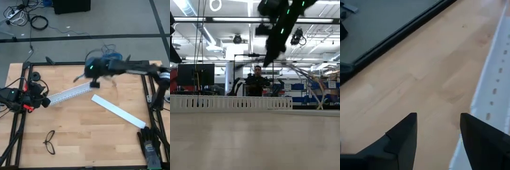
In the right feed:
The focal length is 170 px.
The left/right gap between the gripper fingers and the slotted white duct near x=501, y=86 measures 119 mm to the right.
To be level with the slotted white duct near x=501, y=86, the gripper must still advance 172 mm.
